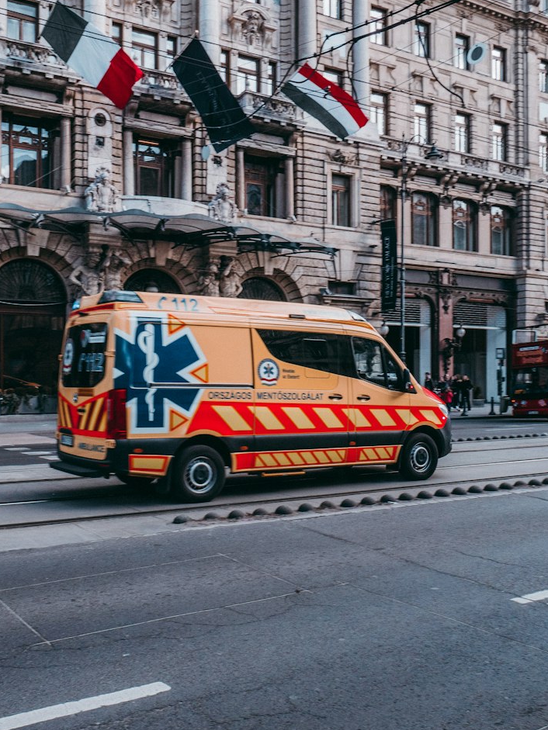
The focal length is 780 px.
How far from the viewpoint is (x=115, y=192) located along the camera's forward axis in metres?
28.6

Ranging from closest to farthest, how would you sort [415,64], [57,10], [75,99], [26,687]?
[26,687] < [57,10] < [75,99] < [415,64]

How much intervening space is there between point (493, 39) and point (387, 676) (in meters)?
43.4

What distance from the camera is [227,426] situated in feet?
34.4

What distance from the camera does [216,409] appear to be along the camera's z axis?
1036 centimetres

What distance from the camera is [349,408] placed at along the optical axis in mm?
11834

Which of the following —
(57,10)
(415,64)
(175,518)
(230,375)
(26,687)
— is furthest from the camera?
(415,64)

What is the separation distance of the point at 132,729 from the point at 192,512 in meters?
5.75

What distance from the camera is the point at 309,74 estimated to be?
861 inches

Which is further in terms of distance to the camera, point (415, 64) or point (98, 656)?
point (415, 64)

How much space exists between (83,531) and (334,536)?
270 cm

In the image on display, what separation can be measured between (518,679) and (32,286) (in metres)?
26.0

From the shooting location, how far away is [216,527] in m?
8.53

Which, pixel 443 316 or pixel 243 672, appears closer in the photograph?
pixel 243 672

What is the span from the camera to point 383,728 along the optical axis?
376cm

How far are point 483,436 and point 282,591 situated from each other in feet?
53.9

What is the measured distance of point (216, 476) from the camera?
10.4 meters

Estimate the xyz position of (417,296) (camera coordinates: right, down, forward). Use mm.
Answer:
(6971, -3301, 38045)

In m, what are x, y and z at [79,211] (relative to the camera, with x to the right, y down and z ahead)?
(-6.80, -5.36, 27.09)

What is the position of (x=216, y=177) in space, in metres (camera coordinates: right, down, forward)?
(-2.33, -7.51, 31.27)

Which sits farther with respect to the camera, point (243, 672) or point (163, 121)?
point (163, 121)

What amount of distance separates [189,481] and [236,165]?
78.3 feet

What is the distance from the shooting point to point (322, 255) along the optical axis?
34051 millimetres
